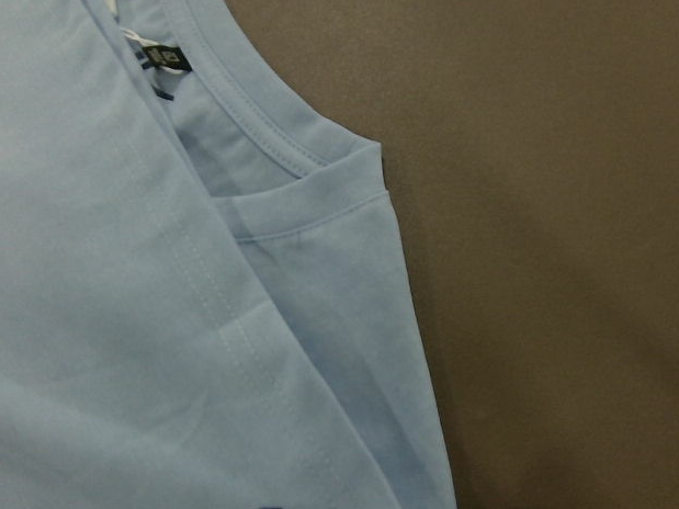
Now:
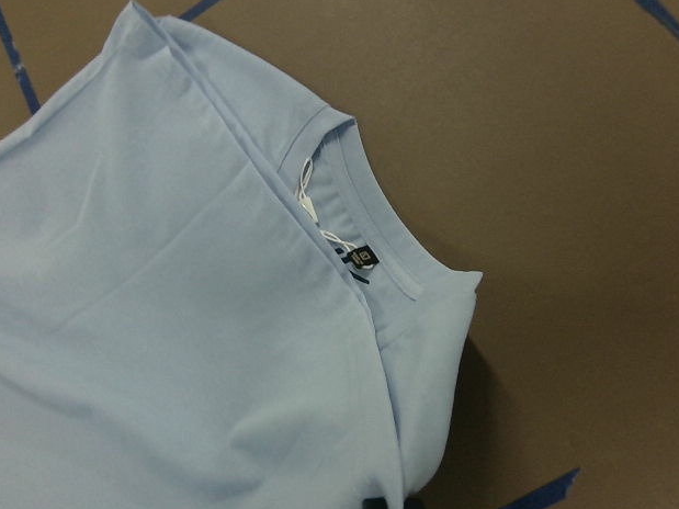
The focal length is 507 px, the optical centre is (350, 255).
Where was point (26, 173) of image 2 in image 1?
out of view
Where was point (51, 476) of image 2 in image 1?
out of view
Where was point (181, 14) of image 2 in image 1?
out of view
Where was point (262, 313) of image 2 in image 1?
out of view
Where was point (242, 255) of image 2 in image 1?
out of view
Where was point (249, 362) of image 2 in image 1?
out of view
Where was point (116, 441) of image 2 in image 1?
out of view
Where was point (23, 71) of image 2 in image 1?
out of view
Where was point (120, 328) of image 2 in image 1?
out of view
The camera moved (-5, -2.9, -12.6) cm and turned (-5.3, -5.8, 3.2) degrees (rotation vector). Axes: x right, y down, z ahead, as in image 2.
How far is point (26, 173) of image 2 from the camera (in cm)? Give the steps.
Same point in image 1: out of view, so can't triangulate
Estimated depth ≈ 37.7 cm
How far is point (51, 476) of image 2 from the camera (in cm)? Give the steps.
Same point in image 1: out of view, so can't triangulate
Estimated depth ≈ 31.4 cm
